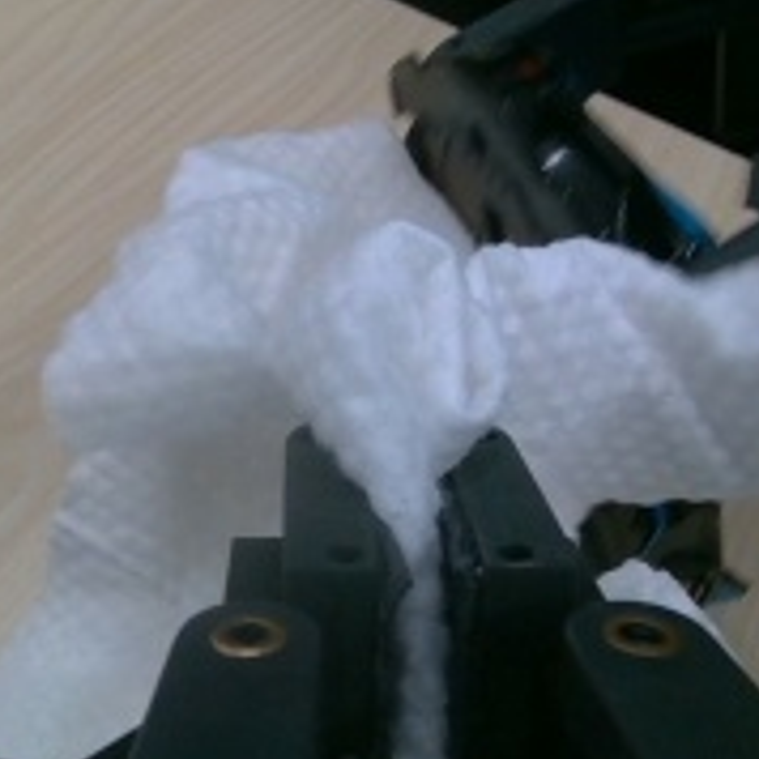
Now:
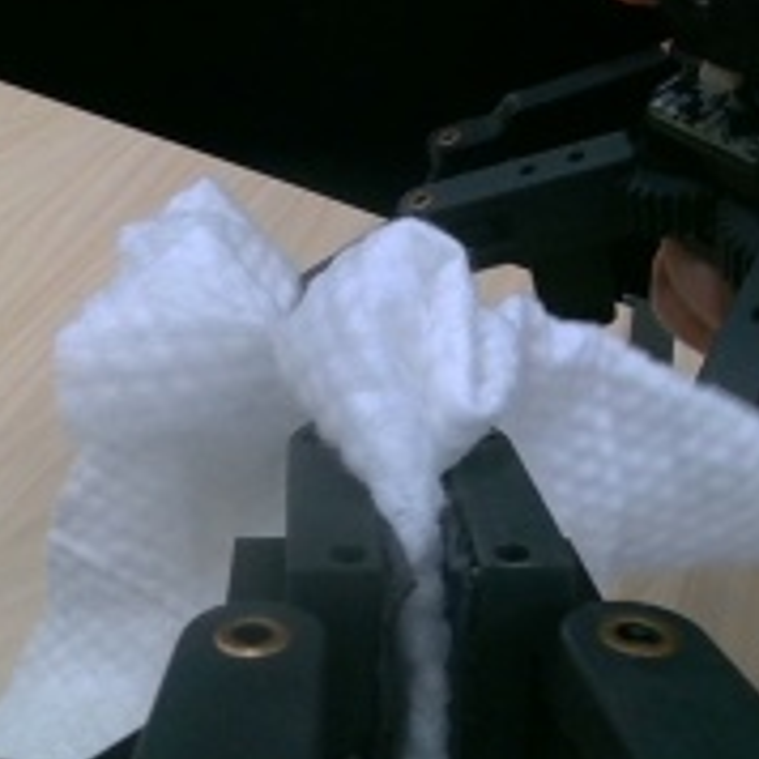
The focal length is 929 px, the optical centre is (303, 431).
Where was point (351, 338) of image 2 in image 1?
moved
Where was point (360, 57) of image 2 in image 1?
out of view
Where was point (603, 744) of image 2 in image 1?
on the gripper
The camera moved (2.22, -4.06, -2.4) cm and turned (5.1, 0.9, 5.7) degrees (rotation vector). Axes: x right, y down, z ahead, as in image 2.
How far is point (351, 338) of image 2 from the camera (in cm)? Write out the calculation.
Match in image 1: it moved, so can't triangulate
Estimated depth: about 9.5 cm
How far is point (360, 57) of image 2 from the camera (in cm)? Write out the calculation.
Match in image 1: out of view, so can't triangulate
Estimated depth: about 85.3 cm
